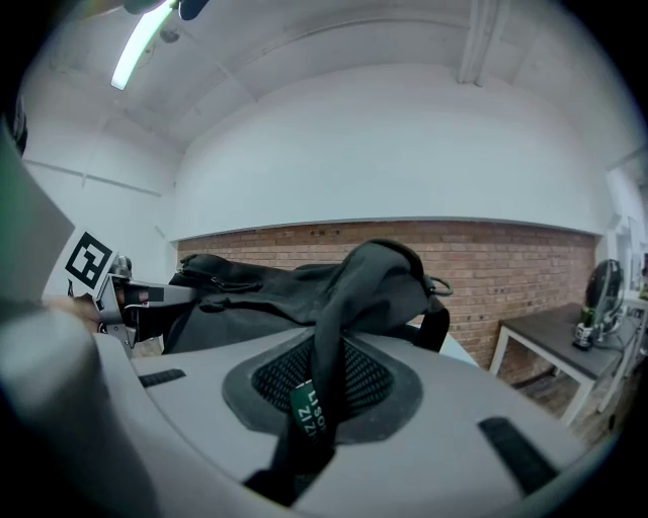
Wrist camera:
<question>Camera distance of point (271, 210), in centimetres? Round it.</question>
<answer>Looks like 105 cm.</answer>
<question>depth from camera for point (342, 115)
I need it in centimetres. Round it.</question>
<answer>It's roughly 89 cm from the lens.</answer>
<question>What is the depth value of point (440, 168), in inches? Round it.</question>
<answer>Estimated at 28 in.</answer>
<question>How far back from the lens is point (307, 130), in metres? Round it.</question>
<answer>Around 0.98 m.</answer>
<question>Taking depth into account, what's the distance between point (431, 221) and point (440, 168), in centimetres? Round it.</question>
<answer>33 cm</answer>
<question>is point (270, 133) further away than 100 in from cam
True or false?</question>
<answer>False</answer>
